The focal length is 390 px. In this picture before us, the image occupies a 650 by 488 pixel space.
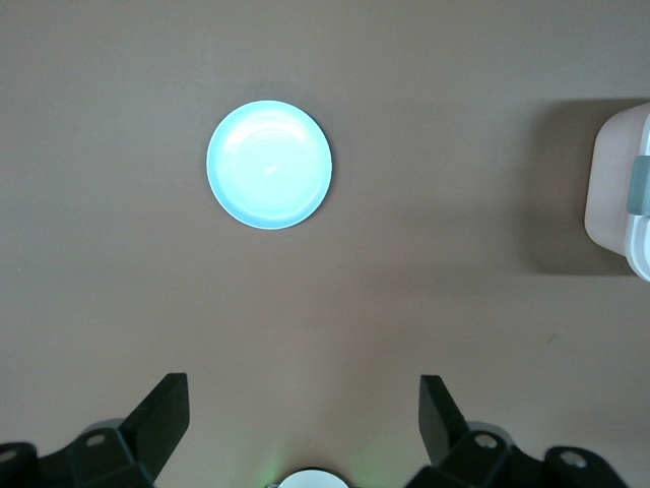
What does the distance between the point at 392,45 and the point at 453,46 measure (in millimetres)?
85

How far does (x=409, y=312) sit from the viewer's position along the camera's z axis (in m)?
0.635

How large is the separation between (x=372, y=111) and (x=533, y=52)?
236 millimetres

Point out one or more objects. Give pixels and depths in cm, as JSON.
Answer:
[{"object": "light blue plate", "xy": [270, 164], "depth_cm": 58.9}]

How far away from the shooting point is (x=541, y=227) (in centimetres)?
59.5

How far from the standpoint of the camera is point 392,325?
641mm

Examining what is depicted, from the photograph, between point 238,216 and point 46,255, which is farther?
point 46,255

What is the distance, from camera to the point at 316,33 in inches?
21.73

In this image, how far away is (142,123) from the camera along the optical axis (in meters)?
0.591

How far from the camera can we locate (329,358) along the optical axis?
2.163ft

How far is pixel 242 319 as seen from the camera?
2.140 ft

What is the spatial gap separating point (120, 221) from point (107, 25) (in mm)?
285

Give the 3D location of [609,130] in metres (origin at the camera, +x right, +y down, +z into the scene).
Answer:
(0.375, -0.157, 0.520)

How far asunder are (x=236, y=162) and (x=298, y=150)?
0.095 m

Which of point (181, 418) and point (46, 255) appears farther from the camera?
point (46, 255)

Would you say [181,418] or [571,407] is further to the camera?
[571,407]

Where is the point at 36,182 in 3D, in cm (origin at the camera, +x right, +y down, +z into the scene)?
(-46.4, -10.5, 61.9)

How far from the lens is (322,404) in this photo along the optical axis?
26.73 inches
